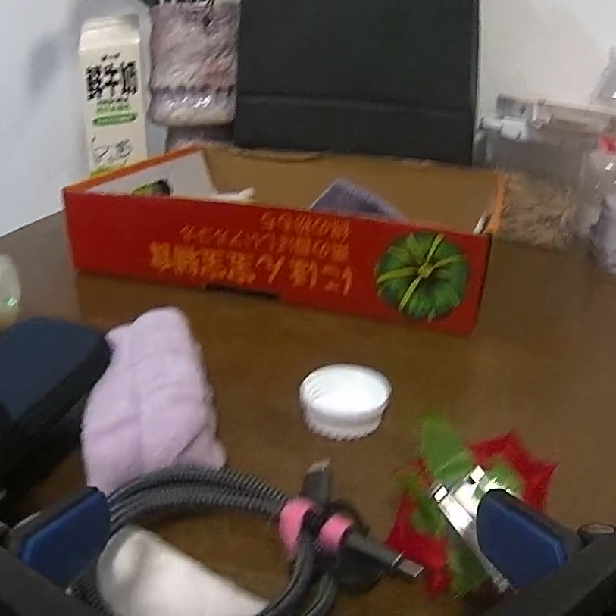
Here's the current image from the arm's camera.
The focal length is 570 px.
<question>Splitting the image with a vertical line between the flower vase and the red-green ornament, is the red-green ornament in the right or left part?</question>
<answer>right</answer>
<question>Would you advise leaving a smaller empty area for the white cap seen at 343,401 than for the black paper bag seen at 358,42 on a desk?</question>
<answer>yes</answer>
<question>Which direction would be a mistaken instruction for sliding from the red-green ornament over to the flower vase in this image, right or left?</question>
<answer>right</answer>
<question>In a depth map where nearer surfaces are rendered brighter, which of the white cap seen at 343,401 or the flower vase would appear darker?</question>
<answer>the flower vase</answer>
